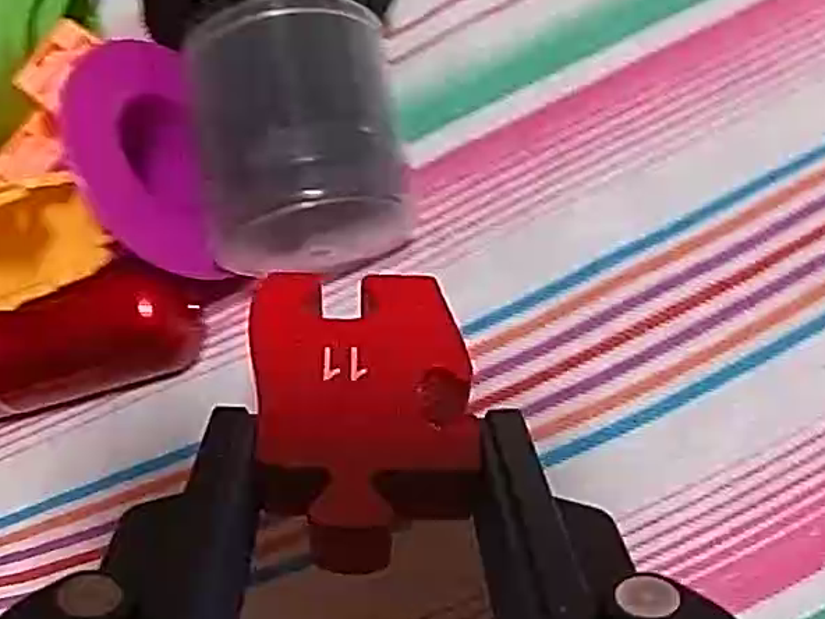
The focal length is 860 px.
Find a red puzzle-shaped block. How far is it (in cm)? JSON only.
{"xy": [356, 363], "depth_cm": 12.3}
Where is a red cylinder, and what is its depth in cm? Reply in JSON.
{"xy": [63, 349], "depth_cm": 16.8}
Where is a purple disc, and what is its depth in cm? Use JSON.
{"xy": [147, 154], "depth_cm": 16.8}
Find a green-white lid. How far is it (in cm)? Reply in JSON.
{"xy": [0, 28], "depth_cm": 19.3}
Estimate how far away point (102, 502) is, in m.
0.170
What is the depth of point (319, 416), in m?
0.117
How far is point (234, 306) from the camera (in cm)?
18.2
